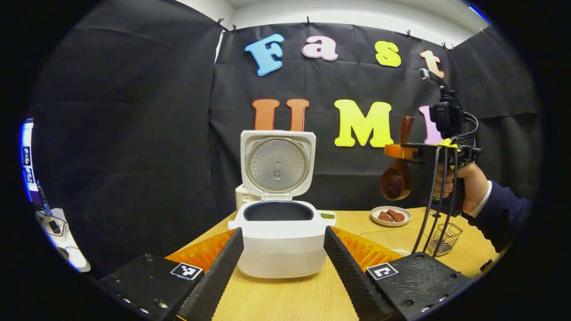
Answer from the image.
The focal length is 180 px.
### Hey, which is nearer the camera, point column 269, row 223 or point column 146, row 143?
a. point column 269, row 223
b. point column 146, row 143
a

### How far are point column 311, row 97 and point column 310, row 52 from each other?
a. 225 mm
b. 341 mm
b

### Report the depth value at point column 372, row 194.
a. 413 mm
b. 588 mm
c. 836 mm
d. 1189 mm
c

